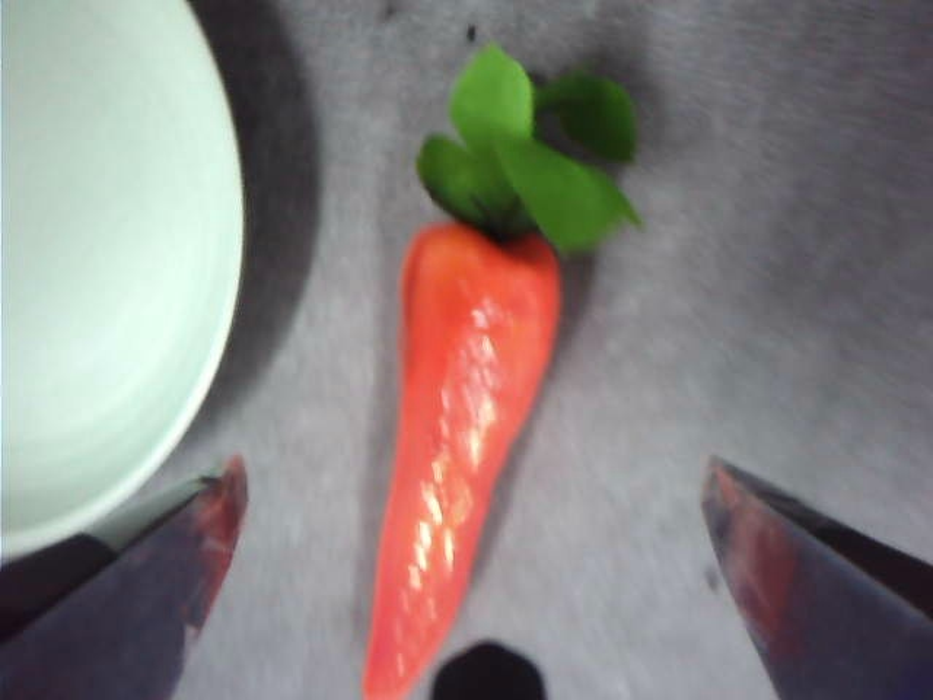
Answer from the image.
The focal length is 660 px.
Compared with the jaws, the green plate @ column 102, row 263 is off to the left.
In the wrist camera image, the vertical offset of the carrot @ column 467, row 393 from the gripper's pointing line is 0.3 centimetres up.
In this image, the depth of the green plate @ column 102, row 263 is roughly 20.9 centimetres.
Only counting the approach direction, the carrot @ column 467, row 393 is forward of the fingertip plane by 3.3 centimetres.
